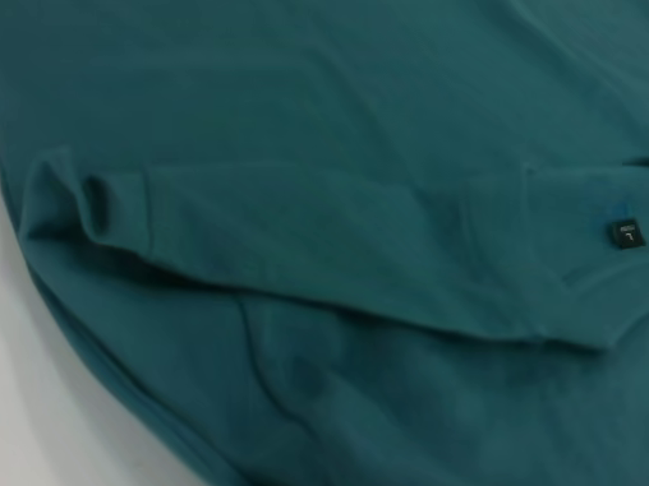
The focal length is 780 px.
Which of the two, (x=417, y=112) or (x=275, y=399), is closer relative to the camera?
(x=275, y=399)

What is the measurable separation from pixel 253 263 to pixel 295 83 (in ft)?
0.43

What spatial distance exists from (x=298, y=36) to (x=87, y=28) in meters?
0.11

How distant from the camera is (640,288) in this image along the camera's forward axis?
36.1 cm

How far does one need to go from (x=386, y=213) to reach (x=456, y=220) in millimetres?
37

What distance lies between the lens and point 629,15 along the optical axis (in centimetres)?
60.0

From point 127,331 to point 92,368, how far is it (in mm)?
21

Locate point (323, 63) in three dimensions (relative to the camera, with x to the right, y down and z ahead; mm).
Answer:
(0, -93, 402)

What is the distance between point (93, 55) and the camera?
0.34 metres

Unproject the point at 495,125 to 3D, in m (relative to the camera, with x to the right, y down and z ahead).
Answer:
(0.090, -0.062, 0.418)

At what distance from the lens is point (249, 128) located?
0.34 m

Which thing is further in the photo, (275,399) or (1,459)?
(275,399)

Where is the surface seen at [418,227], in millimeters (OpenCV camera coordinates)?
(40, -7, 333)

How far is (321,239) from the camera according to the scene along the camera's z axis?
302mm

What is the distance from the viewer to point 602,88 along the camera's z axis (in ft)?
1.63

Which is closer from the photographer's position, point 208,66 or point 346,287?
point 346,287

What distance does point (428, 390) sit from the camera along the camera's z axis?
280 millimetres

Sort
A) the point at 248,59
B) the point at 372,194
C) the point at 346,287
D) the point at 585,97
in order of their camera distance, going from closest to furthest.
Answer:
the point at 346,287 < the point at 372,194 < the point at 248,59 < the point at 585,97

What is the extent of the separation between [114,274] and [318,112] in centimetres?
14.7

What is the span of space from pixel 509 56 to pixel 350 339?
0.27 m

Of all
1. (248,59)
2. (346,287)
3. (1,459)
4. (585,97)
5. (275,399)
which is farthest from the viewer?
(585,97)

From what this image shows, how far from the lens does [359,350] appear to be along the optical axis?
28.2 cm

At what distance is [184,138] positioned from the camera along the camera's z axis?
32.0cm
